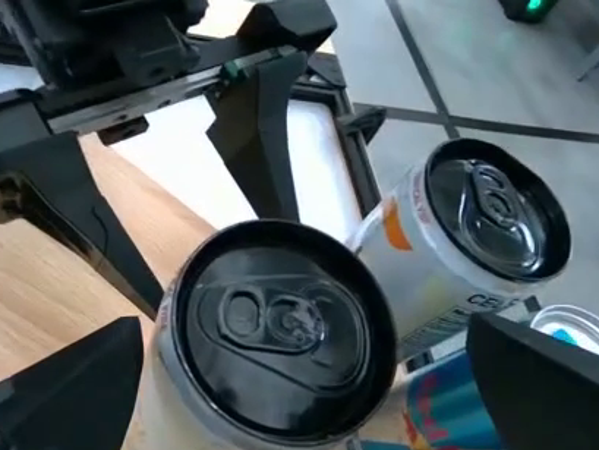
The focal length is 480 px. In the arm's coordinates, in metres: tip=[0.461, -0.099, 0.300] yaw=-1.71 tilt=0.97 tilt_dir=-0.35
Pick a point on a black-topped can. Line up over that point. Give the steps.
Black-topped can: at (283, 330)
Spot straight below the gripper: (304, 343)
Offset right in the image: about -0.006 m
Offset up in the image: about 0.003 m
Image right, in the arm's axes = (cos(yaw), sin(yaw)) = (cos(-1.71), sin(-1.71)) = (-0.139, -0.990)
Image up, in the arm's axes = (-sin(yaw), cos(yaw)) = (0.990, -0.139)
Move = offset right * image right + offset up * image up = -0.006 * (-0.139, -0.990) + 0.003 * (0.990, -0.139) = (0.004, 0.006) m
New position = tip + move = (0.461, -0.099) + (0.004, 0.006) = (0.465, -0.093) m
Length of the move = sqrt(0.004^2 + 0.006^2) = 0.007 m
Lined up before moving (within 0.02 m)? 0.007 < 0.02, so yes
